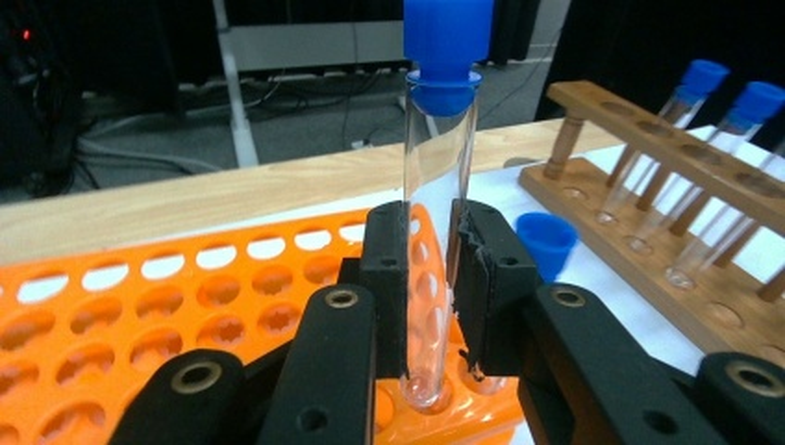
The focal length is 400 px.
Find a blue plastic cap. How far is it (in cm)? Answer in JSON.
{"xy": [547, 232], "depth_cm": 10.7}
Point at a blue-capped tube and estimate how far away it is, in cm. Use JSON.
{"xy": [445, 23], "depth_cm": 5.6}
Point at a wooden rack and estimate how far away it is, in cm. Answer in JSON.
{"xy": [726, 312], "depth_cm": 22.6}
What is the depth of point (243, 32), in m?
1.394
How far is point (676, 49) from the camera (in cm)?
100.4
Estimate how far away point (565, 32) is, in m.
1.253
